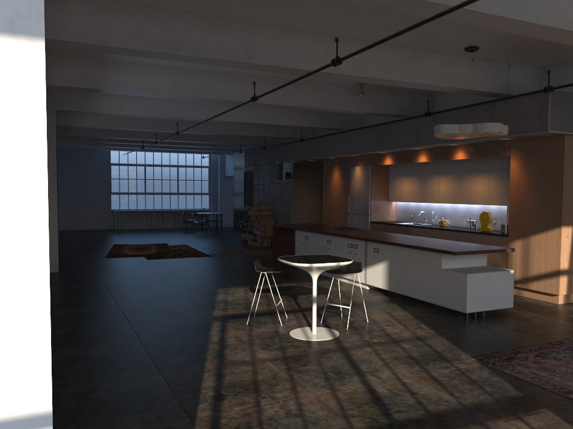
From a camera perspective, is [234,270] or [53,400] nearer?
[53,400]

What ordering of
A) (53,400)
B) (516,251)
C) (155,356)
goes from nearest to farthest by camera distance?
(53,400), (155,356), (516,251)

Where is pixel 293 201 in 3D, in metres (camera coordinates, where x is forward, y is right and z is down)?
(16.46, 0.22, -0.39)

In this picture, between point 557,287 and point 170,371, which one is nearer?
point 170,371

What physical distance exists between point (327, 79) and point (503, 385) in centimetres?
708

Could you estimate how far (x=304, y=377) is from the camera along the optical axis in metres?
5.07

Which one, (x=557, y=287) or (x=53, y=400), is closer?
(x=53, y=400)

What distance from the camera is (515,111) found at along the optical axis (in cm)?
846

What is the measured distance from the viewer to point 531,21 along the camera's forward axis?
5186 mm

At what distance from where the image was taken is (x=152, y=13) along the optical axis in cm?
654

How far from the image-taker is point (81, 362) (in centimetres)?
558

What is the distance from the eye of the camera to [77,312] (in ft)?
25.6

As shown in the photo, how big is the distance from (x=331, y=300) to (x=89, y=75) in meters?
5.48

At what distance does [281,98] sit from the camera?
34.1 feet

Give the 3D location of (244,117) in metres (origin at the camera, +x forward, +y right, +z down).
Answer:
(13.14, -1.04, -2.39)

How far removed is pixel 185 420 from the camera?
163 inches

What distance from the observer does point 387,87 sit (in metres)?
11.1

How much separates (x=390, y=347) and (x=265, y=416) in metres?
2.29

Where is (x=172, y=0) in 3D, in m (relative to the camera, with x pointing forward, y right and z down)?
(6.23, -1.32, -2.46)

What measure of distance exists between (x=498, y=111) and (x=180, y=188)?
19132 millimetres

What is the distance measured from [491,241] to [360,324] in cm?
385

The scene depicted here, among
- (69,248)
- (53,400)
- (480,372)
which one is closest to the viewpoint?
(53,400)

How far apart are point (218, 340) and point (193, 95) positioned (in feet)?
16.5
